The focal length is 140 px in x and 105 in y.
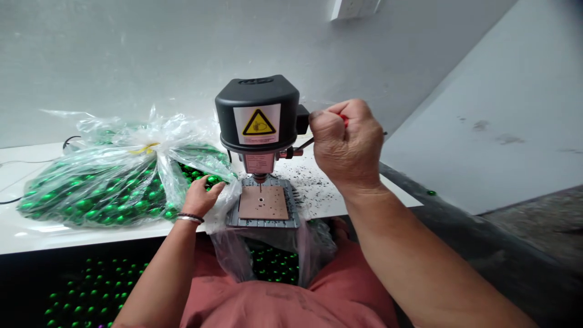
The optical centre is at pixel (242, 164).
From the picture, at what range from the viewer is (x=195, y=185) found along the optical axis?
0.323 m

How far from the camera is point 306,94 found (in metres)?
0.765

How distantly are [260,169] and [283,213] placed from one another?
0.613 feet

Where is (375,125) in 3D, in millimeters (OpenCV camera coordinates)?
(117, -45, 125)

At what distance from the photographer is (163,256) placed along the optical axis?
8.70 inches

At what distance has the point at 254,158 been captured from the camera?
0.194m

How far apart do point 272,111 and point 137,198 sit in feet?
1.338

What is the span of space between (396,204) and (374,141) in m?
0.083

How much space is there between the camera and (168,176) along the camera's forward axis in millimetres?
363

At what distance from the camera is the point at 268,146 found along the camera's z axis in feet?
0.471

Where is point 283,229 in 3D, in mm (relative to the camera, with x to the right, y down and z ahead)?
(94, 202, 329)

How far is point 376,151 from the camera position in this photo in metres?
0.129

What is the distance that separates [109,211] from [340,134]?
0.503 metres

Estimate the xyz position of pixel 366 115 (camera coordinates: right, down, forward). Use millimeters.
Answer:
(110, -57, 126)

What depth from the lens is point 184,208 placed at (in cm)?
28.4

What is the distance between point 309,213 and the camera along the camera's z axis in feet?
1.137

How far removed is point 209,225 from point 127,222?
20.7 centimetres
